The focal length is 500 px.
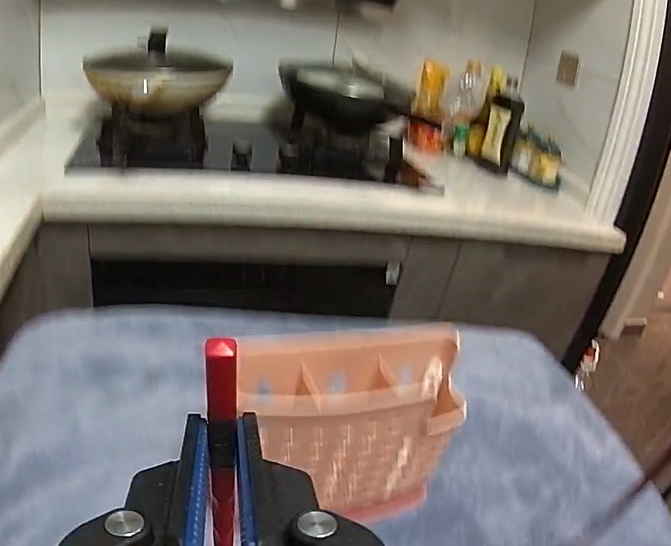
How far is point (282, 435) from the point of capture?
0.977ft

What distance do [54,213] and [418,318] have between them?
75.8cm

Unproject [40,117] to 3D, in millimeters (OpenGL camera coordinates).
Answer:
(-729, 414, -1053)

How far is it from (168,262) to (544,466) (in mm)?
675

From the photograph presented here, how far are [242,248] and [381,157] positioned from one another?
0.446m

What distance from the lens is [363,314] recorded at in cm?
102.5

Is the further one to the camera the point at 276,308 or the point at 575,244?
the point at 575,244

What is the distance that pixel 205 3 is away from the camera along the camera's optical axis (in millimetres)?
1113

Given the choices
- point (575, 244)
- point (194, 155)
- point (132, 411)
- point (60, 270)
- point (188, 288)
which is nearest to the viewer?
point (132, 411)

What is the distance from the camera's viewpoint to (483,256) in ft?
3.378

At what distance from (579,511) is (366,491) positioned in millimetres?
242

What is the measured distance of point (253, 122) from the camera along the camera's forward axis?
1255 millimetres

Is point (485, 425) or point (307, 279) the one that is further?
point (307, 279)

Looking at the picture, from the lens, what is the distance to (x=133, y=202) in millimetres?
741

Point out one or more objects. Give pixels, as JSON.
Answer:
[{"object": "red chopstick", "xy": [220, 389]}]

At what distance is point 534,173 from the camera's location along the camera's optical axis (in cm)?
131.5

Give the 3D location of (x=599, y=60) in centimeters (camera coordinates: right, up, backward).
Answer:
(76.6, 57.8, -114.5)

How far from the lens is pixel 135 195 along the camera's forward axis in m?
0.739
